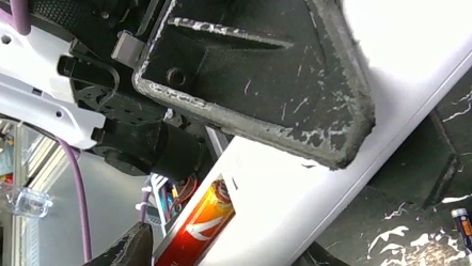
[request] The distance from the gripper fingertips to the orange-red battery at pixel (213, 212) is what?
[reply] Measured from the fingertips, the orange-red battery at pixel (213, 212) is 2.8 cm away.
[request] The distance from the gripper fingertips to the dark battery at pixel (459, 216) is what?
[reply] Measured from the fingertips, the dark battery at pixel (459, 216) is 22.3 cm away.
